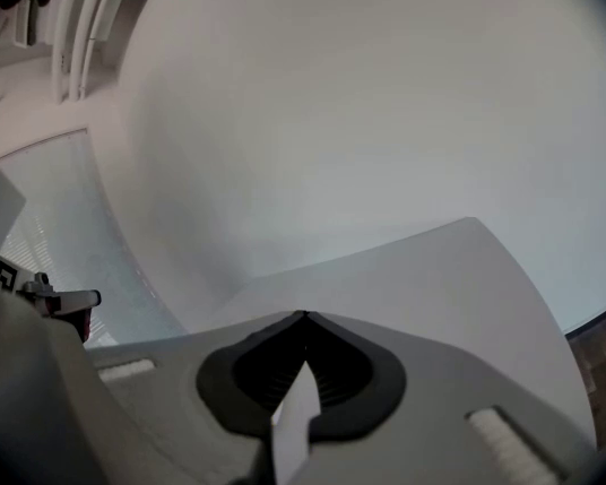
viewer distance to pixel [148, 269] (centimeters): 92.9
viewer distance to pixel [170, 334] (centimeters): 92.2
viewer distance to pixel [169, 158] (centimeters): 63.7
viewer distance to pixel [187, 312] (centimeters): 101.6
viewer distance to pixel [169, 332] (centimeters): 92.1
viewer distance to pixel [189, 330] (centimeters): 101.0
